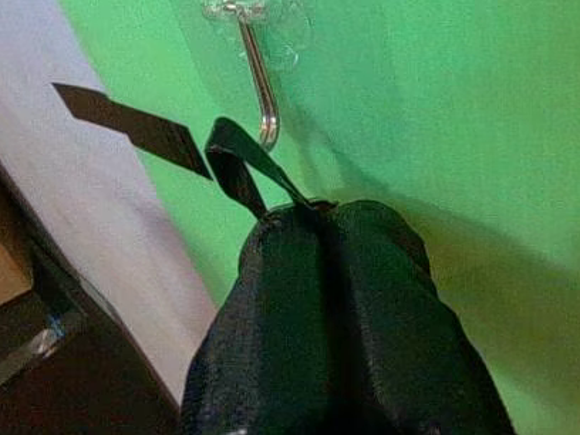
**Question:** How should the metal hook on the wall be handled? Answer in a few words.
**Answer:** Gently, without pulling it off the wall.

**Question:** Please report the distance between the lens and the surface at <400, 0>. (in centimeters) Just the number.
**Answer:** 7.5

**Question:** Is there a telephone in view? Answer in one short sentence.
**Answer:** No, there is no telephone in view.

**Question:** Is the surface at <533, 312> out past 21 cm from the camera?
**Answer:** no

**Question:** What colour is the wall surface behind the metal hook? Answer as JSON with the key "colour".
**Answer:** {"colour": "green"}

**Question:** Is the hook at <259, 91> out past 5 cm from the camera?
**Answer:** yes

